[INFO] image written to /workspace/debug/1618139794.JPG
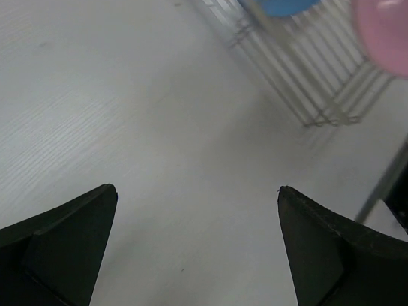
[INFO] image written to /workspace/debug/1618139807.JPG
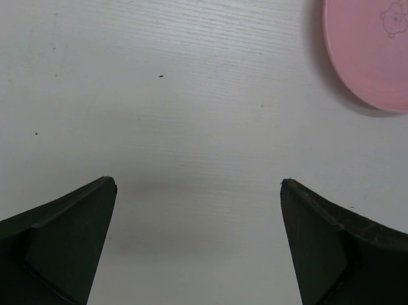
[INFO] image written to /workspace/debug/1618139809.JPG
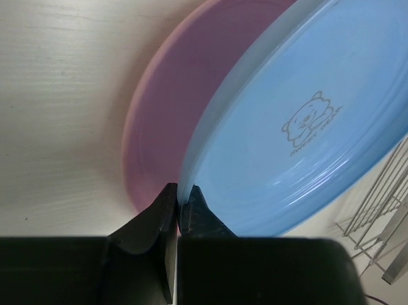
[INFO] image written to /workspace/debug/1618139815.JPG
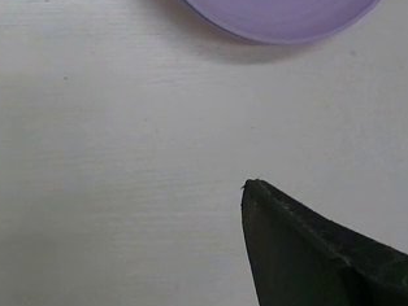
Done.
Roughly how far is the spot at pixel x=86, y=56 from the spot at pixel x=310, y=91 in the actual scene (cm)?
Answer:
16.7
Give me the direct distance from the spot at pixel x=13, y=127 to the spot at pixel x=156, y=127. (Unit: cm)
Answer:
10.1
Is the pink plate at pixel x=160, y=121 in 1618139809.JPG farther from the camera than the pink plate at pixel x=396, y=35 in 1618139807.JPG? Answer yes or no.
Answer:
no
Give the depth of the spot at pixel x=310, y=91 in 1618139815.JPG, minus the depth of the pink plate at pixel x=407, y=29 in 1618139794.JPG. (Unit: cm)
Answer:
15.9
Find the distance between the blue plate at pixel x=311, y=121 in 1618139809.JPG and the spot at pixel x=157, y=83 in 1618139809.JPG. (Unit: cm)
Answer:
10.1
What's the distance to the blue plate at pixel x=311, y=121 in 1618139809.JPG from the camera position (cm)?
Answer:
18.1
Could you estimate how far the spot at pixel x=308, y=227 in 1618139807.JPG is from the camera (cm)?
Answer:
10.6
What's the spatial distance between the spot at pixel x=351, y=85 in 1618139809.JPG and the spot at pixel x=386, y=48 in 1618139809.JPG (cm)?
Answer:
2.6
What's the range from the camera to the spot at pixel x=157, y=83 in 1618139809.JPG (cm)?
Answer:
16.4
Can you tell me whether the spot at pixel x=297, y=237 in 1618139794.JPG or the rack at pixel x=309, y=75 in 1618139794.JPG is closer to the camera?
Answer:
spot at pixel x=297, y=237 in 1618139794.JPG
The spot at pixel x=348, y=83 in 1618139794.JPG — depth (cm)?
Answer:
57.1
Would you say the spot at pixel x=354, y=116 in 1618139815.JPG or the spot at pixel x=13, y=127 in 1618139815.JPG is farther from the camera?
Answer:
spot at pixel x=354, y=116 in 1618139815.JPG
